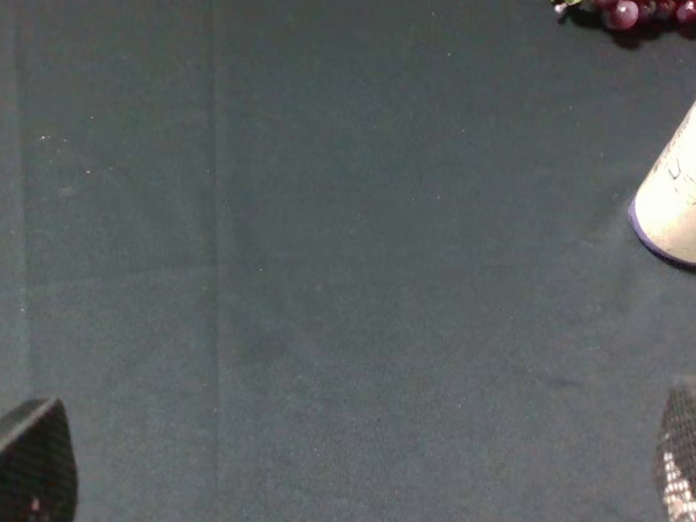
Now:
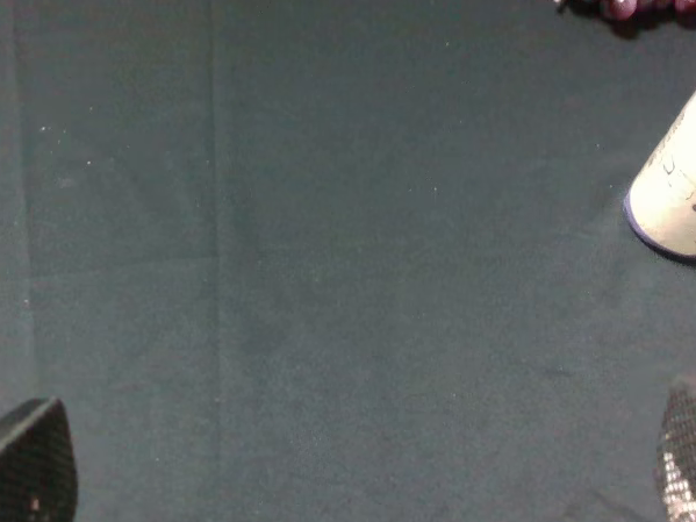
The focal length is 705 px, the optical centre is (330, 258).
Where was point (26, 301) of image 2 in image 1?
[21, 310]
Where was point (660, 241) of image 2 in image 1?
[667, 249]
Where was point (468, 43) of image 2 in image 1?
[470, 54]
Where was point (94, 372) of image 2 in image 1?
[90, 382]
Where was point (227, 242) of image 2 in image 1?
[227, 250]
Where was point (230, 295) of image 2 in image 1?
[230, 304]
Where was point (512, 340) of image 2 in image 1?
[518, 349]
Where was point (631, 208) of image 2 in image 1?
[636, 216]
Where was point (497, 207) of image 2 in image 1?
[501, 215]
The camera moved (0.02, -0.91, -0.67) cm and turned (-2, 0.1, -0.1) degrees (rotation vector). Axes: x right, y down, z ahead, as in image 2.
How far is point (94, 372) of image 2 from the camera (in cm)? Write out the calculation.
Same point in image 1: (90, 382)
Lens distortion: small
With the camera's turn undone = (90, 382) rotated by (2, -0.1, 0.1) degrees = (90, 356)
Parallax in y = 356 - 372 = -16 px
Pixels from centre = 356 - 258 = 98 px
Depth = (focal length * move down - pixels from centre * move ahead) / parallax = (705 * (-0.91) - 98 * (-0.67)) / (-16) = (-641.55 - (-65.66)) / (-16) = -575.89 / (-16) = 36.0 cm
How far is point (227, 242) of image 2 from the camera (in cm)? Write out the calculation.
Same point in image 1: (227, 250)
Lens distortion: small
With the camera's turn undone = (227, 250) rotated by (2, -0.1, 0.1) degrees = (226, 225)
Parallax in y = 225 - 242 = -17 px
Pixels from centre = 225 - 258 = -33 px
Depth = (focal length * move down - pixels from centre * move ahead) / parallax = (705 * (-0.91) - (-33) * (-0.67)) / (-17) = (-641.55 - 22.11) / (-17) = -663.66 / (-17) = 39.0 cm
